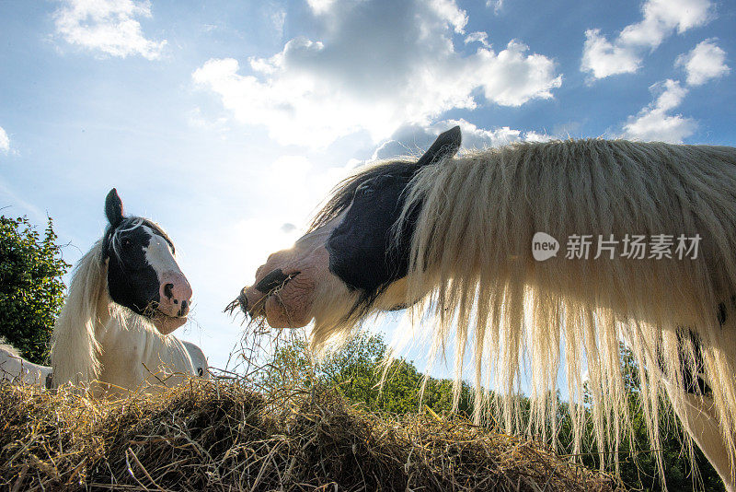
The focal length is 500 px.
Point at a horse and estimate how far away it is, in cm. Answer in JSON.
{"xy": [126, 313], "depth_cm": 227.0}
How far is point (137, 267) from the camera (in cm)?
214.2
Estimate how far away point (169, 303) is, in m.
2.085
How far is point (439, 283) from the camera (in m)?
1.374
